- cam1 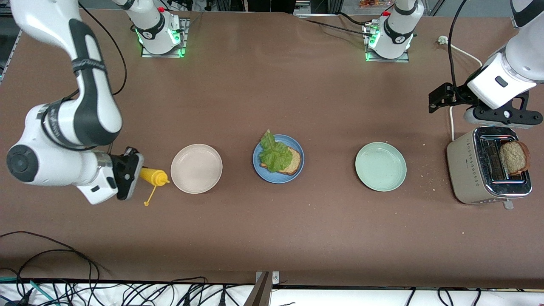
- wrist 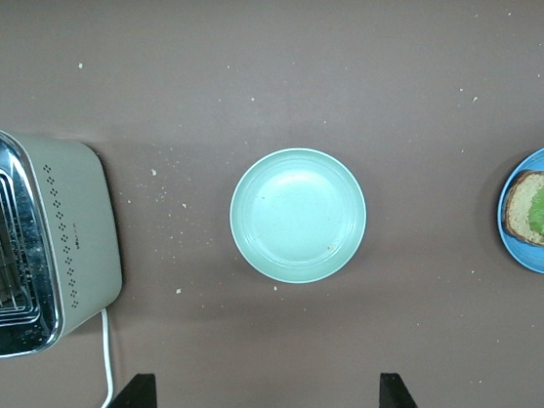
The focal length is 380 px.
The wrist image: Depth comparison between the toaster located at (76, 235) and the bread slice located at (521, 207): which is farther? bread slice
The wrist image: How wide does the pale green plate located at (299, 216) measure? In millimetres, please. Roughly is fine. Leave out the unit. 199
